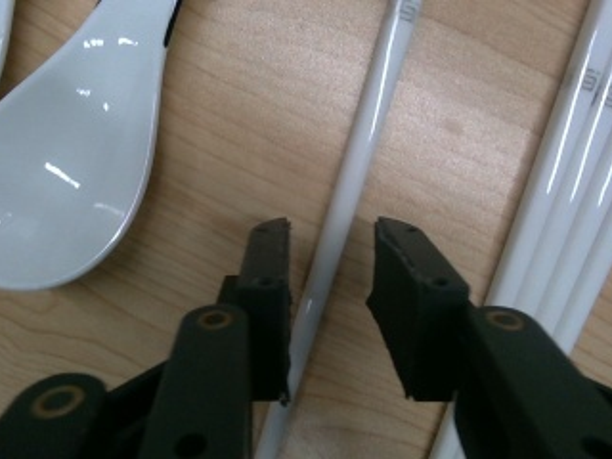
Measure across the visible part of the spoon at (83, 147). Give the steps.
Real span ≈ 4.0 cm
Opposite edges: (21, 84), (137, 203)
Span in pixels = √((137 − 21)² + (203 − 84)²) = 166 px
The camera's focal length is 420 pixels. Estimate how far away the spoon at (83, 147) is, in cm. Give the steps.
Depth = focal length × real span / span in pixels = 420 × 4.0 / 166 = 10.1 cm
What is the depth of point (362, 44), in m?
0.109
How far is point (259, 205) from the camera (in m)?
0.115
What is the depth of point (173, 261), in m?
0.117
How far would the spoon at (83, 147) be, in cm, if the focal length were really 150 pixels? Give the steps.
Depth = focal length × real span / span in pixels = 150 × 4.0 / 166 = 3.6 cm
